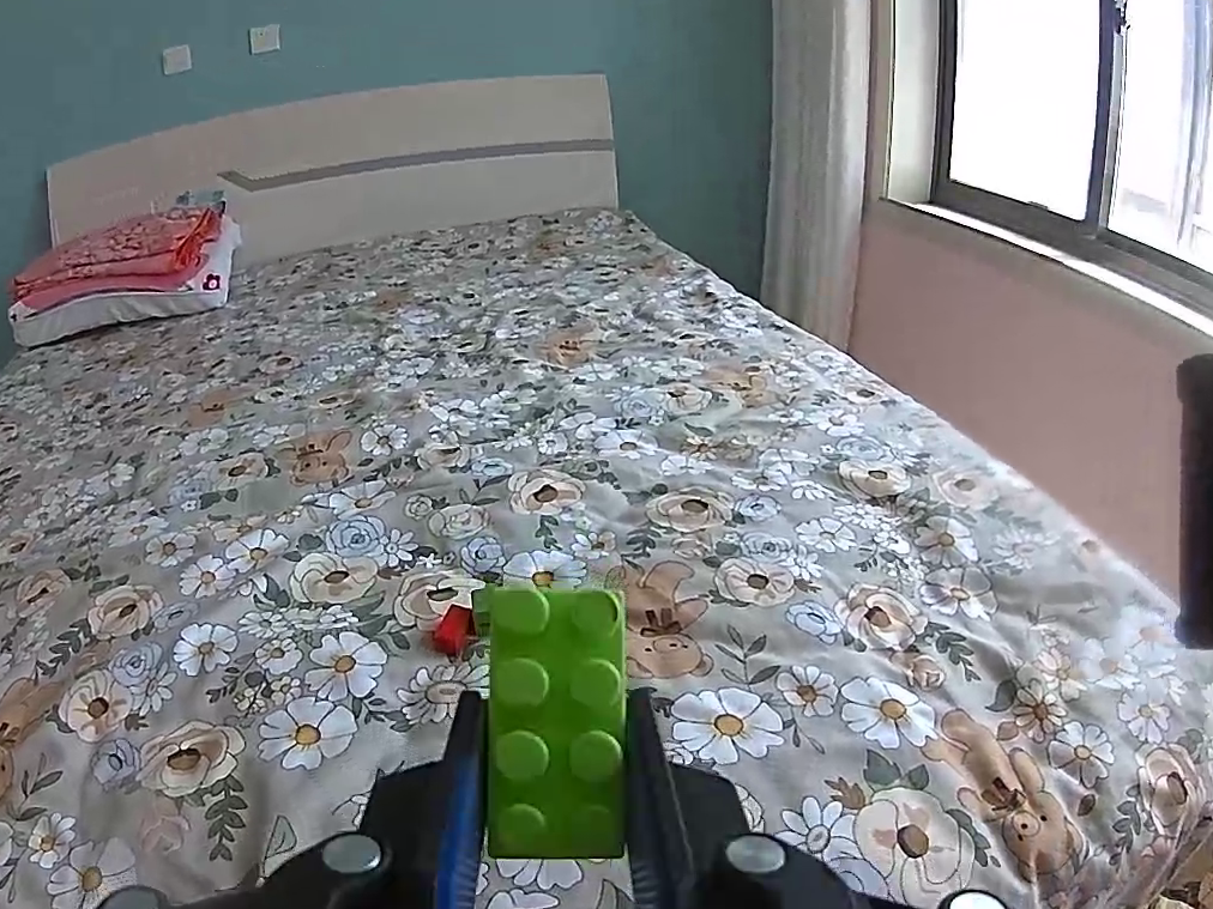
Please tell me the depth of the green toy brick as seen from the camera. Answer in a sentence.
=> That's 108mm.
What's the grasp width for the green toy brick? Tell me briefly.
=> Just about 21mm.
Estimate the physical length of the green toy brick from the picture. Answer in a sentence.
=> I make the green toy brick about 42mm.
